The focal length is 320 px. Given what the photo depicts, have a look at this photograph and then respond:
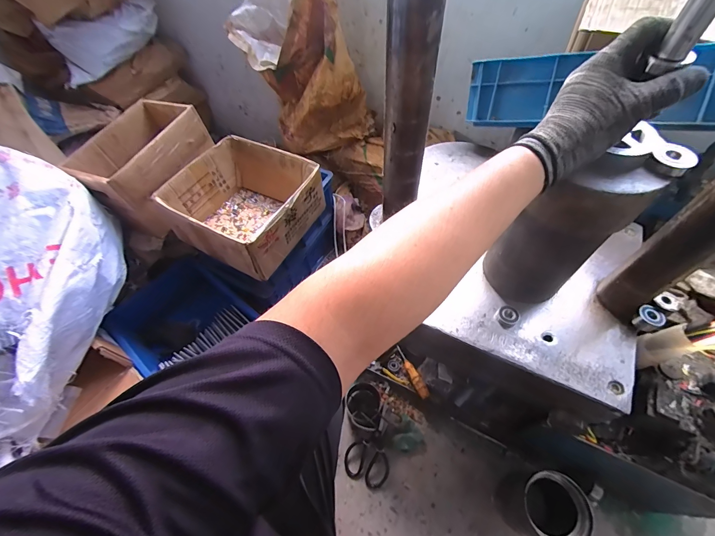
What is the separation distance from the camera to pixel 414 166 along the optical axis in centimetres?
51.6

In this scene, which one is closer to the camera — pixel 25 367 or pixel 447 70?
pixel 25 367

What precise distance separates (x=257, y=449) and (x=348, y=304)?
0.335 feet

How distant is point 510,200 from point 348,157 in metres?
0.88

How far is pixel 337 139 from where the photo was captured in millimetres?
1099

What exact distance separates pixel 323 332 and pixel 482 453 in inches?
31.49

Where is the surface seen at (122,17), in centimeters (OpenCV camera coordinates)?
(-80.6, -85.9, 109.3)

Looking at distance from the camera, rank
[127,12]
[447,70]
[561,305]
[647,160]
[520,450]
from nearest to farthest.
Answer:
1. [647,160]
2. [561,305]
3. [520,450]
4. [447,70]
5. [127,12]

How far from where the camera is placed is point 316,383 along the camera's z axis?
21.0 centimetres

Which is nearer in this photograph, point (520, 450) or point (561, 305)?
point (561, 305)

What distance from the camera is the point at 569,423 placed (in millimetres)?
526

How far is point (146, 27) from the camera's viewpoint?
119.9 centimetres

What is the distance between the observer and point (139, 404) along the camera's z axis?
0.18 m

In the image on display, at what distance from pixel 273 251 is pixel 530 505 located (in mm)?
837

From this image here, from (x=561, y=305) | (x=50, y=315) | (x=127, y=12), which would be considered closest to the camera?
(x=561, y=305)

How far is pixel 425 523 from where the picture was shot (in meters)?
0.73

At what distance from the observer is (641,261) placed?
456mm

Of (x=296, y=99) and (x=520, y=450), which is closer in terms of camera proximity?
(x=520, y=450)

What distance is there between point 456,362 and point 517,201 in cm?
63.2

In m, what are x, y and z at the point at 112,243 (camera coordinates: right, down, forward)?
(-0.604, -0.061, 0.787)

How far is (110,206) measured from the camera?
809 millimetres

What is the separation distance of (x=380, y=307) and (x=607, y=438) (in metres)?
0.63

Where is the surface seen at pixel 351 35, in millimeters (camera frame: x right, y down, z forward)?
(-21, -737, 1011)
